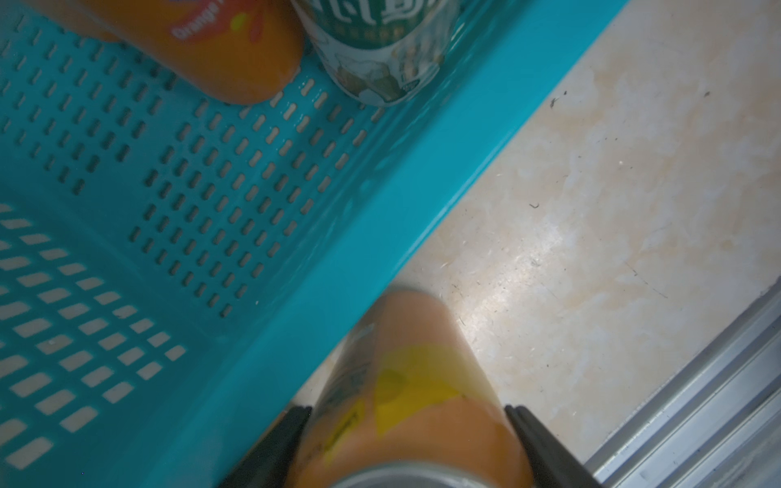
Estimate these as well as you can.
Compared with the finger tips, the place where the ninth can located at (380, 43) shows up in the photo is higher.
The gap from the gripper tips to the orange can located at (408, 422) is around 41 mm.
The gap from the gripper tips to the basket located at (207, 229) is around 134 mm.
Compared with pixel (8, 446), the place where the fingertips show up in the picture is higher.
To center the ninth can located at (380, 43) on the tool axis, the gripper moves 5 mm to the left and 104 mm up.
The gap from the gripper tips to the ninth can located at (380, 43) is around 111 mm.
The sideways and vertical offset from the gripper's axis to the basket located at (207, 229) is 105 mm to the left and 33 mm up.
